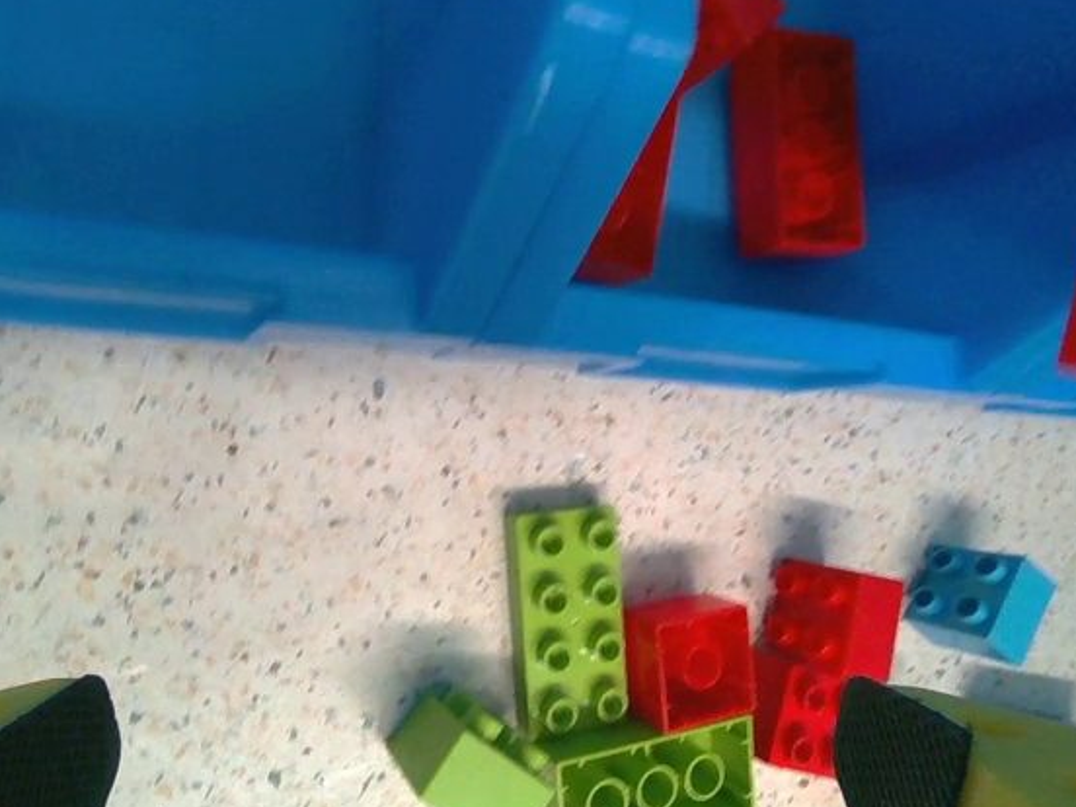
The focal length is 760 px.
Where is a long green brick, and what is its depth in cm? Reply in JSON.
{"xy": [564, 620], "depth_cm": 21.4}
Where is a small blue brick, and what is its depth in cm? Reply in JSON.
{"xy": [983, 601], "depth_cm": 24.9}
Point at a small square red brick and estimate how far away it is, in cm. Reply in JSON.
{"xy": [691, 659], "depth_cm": 21.4}
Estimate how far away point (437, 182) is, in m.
0.15
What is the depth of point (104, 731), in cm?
9.1
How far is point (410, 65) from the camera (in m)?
0.18
